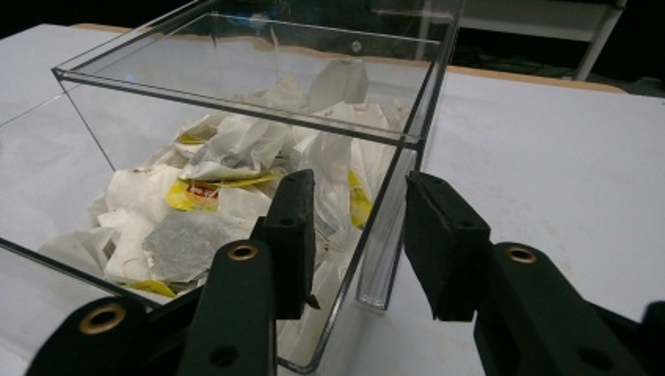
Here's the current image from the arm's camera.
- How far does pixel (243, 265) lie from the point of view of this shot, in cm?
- I'd say 7 centimetres.
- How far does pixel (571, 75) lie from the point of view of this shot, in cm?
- I'd say 169 centimetres.
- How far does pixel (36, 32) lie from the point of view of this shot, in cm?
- I'd say 48 centimetres.
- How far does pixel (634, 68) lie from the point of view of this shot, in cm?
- I'd say 160 centimetres.
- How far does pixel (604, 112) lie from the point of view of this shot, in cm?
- I'd say 31 centimetres.
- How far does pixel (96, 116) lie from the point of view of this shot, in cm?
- I'd say 16 centimetres.
